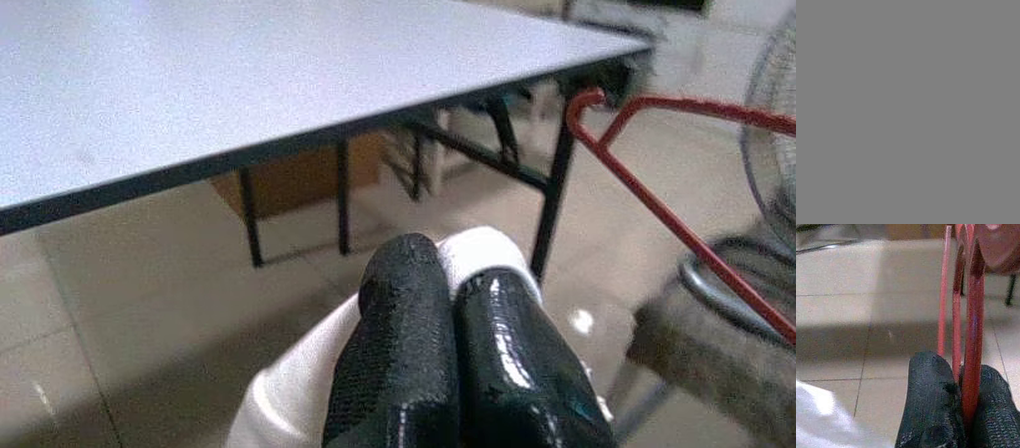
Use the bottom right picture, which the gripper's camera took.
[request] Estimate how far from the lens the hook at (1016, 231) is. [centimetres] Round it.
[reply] 5 centimetres.
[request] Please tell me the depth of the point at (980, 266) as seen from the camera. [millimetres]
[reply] 64 millimetres.
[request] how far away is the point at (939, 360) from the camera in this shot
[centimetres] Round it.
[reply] 8 centimetres.
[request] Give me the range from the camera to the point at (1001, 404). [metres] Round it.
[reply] 0.06 metres.
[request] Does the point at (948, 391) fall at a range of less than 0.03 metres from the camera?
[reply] No.
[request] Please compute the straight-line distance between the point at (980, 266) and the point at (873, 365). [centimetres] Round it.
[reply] 98 centimetres.
